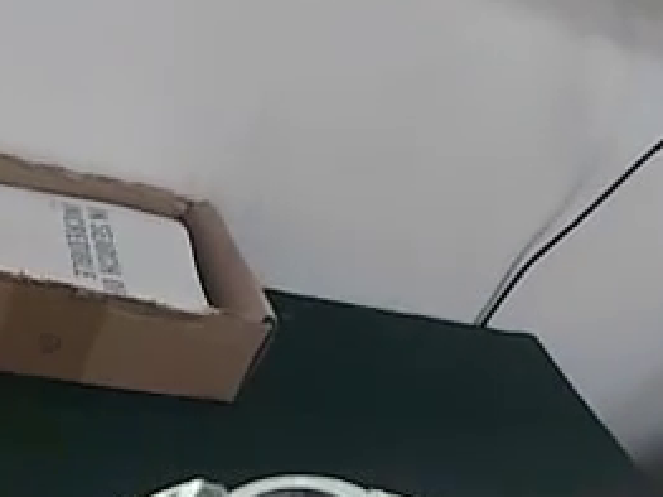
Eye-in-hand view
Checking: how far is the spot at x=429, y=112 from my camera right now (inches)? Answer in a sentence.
It's about 25.4 in away.
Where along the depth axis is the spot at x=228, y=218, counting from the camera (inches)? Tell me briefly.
25.0 in from the camera.
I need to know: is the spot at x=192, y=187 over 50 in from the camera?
No.
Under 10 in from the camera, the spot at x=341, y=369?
No.
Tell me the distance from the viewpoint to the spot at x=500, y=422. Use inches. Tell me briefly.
Looks like 26.4 in.
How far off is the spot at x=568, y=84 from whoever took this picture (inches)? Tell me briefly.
Close to 26.3 in.
